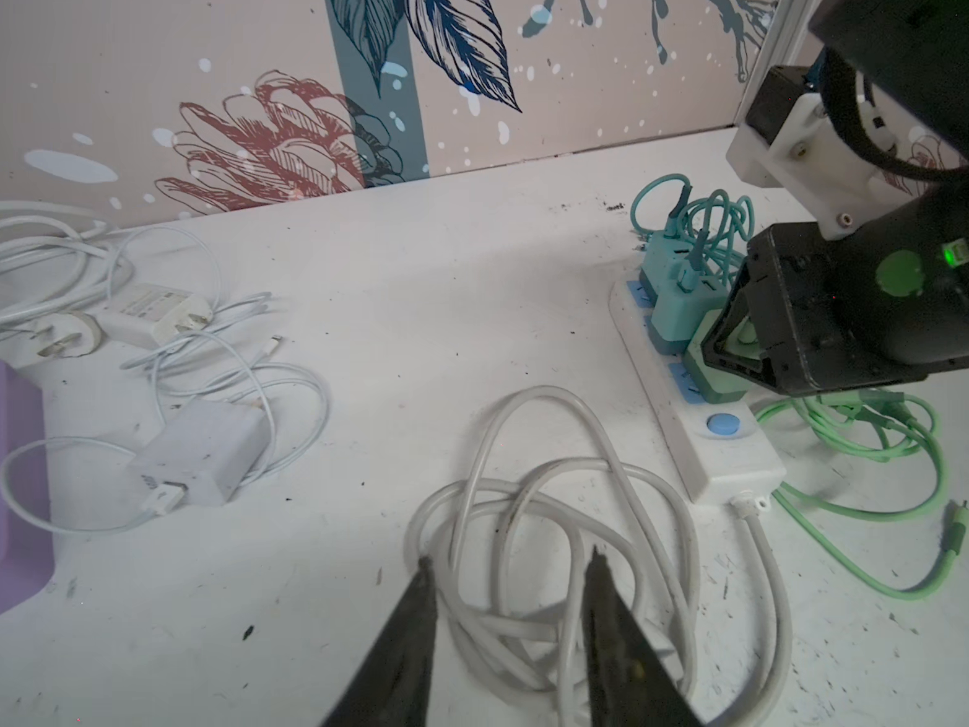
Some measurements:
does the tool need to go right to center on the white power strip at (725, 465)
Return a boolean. True
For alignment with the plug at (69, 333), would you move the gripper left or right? Pretty sure it's left.
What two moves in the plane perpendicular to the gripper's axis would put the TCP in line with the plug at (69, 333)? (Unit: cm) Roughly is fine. In the gripper's frame, pointing the fingers straight at the plug at (69, 333) calls for a shift of 32 centimeters to the left and 4 centimeters down.
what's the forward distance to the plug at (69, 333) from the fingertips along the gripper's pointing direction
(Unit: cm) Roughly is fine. Around 22 centimeters to go.
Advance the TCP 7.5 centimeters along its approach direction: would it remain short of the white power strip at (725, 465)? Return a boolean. True
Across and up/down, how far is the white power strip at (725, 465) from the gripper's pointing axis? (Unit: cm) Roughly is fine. Move the gripper 13 centimeters to the right and 8 centimeters down.
